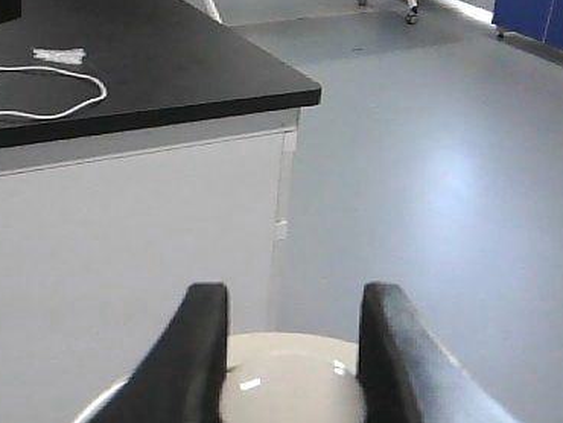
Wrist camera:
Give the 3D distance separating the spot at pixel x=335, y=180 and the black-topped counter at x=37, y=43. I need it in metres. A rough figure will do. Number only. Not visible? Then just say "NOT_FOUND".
1.54

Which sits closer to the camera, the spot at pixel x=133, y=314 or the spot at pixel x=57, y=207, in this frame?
spot at pixel x=57, y=207

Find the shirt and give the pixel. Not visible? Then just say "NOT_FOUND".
NOT_FOUND

